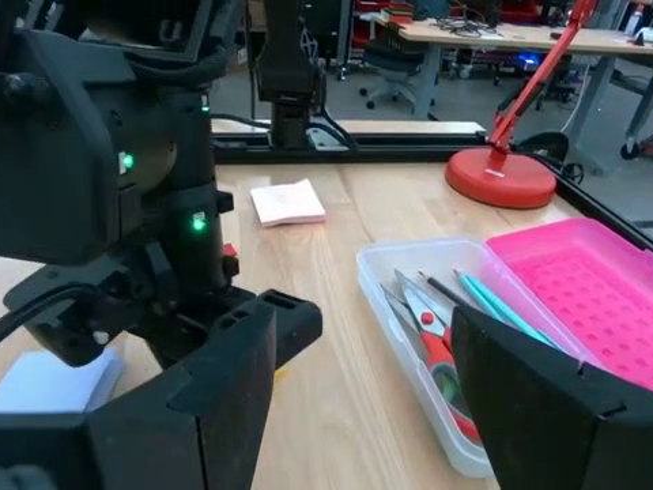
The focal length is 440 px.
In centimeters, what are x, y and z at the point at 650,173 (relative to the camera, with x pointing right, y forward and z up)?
(210.9, 286.2, 46.4)

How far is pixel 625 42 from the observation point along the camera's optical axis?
8.143ft

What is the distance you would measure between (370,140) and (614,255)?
1.203 feet

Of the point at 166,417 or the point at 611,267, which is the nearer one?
the point at 166,417

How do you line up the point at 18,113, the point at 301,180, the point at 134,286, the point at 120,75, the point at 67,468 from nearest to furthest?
the point at 67,468 → the point at 18,113 → the point at 120,75 → the point at 134,286 → the point at 301,180

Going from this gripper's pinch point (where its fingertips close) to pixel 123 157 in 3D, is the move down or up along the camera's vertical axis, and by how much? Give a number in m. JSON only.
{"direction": "up", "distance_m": 0.049}

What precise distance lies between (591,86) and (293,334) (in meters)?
3.233

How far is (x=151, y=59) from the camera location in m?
0.165

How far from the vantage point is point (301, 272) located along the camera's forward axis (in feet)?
1.401

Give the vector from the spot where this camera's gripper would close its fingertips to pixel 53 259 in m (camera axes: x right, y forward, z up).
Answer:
(-0.099, 0.033, 0.014)

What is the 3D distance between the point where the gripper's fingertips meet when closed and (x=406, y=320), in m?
0.277

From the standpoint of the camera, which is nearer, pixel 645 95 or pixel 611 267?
pixel 611 267

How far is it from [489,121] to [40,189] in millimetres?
3619

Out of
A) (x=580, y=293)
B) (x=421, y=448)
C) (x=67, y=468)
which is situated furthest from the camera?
(x=580, y=293)

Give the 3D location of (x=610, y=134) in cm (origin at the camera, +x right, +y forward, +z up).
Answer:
(208.7, 324.0, 81.6)

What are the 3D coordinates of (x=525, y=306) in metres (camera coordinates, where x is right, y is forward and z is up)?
(0.169, 0.375, -0.053)

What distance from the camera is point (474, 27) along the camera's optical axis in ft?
8.230

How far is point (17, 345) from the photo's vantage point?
328 millimetres

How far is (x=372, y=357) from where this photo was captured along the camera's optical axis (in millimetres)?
348

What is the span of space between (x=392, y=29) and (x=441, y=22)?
1.114ft

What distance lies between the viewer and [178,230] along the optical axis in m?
0.211

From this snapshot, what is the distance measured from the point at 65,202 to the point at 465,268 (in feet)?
1.236

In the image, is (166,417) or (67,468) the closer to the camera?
(67,468)

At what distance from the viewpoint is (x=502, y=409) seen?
0.270 feet

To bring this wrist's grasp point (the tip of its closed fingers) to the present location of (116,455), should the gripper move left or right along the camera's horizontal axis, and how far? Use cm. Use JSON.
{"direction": "left", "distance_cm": 2.8}

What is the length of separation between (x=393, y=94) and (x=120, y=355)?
3.605m

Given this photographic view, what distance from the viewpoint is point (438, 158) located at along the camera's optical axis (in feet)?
2.207
